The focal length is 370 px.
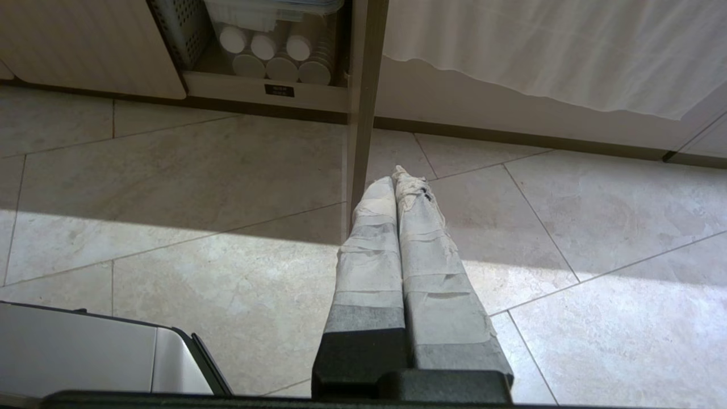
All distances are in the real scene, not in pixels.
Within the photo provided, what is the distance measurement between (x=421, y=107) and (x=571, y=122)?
1.208 ft

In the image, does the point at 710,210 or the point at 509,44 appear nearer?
the point at 509,44

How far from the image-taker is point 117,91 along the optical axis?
88.6cm

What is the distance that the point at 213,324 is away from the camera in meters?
0.67

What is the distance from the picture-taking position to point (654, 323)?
2.464 ft

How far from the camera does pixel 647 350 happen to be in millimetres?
721

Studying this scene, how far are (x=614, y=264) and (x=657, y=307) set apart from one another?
11.3cm

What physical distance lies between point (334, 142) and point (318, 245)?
28.9 centimetres

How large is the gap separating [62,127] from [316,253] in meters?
0.71

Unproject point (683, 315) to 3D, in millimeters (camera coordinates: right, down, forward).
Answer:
(673, 232, 768)

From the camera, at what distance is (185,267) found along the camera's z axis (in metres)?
0.72

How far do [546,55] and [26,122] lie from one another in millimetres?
1192

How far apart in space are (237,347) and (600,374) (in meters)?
0.68

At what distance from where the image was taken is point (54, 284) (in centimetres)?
68.4

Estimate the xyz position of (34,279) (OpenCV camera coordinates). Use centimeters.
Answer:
(-62.6, 13.9, 68.6)

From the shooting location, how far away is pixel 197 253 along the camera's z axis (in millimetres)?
736

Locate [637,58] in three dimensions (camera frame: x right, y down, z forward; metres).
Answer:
(0.530, -0.287, 0.707)

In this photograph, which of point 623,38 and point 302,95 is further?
point 302,95

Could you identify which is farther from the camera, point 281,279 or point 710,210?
point 710,210

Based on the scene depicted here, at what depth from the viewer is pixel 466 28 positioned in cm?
68.4

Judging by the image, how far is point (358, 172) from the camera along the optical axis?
43.5cm
